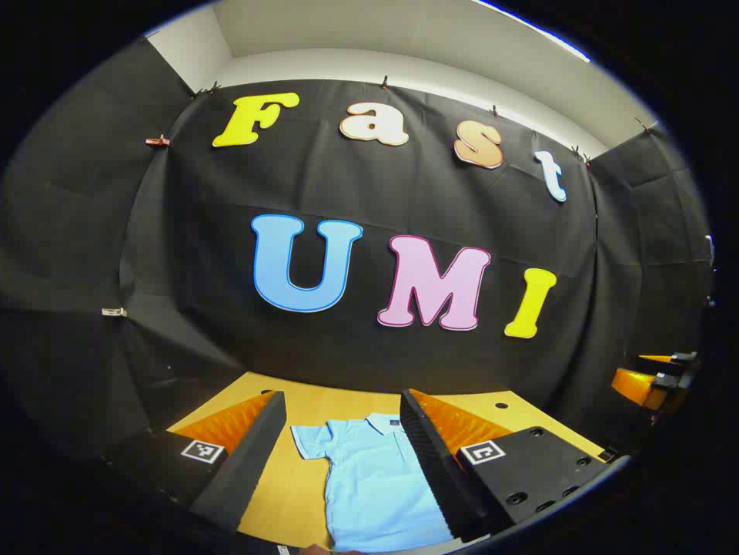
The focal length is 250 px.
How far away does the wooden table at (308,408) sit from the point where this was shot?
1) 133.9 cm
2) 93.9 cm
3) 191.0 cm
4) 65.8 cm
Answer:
4
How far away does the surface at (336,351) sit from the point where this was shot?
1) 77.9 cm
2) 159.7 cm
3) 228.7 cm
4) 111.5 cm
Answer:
1
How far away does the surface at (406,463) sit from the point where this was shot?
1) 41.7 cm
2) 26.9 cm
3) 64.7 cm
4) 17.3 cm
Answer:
1
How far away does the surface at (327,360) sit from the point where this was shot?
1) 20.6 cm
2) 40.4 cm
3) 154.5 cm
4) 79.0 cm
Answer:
4
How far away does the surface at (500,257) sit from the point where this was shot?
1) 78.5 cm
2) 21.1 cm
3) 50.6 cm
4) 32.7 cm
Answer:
1
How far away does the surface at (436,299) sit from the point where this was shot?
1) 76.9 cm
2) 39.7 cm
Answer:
1
